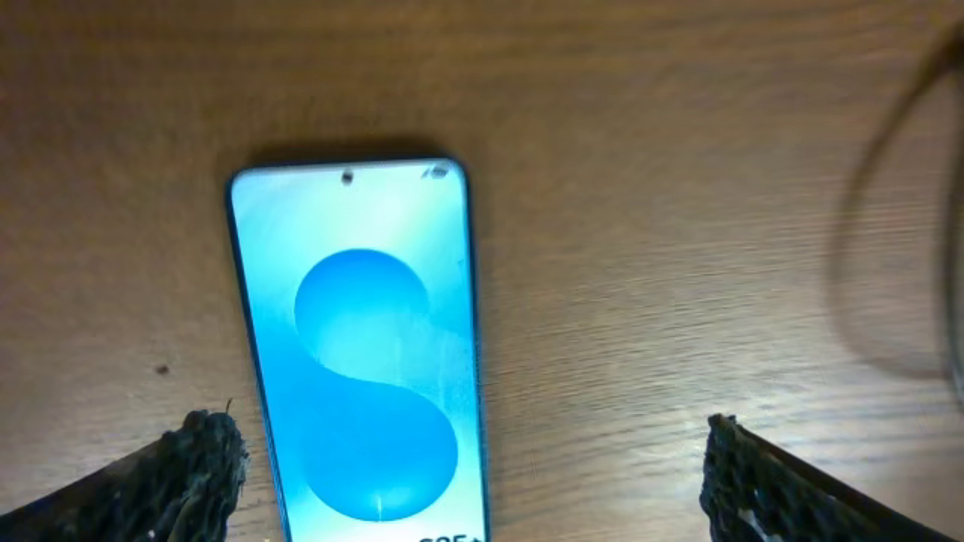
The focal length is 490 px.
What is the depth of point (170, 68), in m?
0.15
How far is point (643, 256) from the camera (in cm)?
17.7
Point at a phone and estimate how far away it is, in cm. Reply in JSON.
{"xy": [353, 231], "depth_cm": 15.4}
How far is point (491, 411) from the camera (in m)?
0.18
